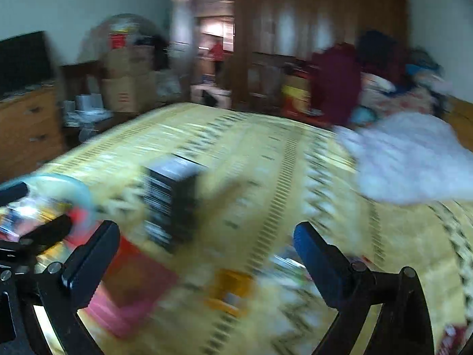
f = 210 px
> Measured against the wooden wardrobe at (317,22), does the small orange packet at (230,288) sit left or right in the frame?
left
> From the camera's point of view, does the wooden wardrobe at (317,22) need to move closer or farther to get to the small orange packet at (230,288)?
closer
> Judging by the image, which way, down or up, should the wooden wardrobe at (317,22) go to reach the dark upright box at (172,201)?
down
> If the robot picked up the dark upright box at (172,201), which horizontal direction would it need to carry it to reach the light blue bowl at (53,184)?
left
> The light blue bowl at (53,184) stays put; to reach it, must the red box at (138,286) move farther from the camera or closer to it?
farther
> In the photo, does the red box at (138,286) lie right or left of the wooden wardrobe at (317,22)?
left
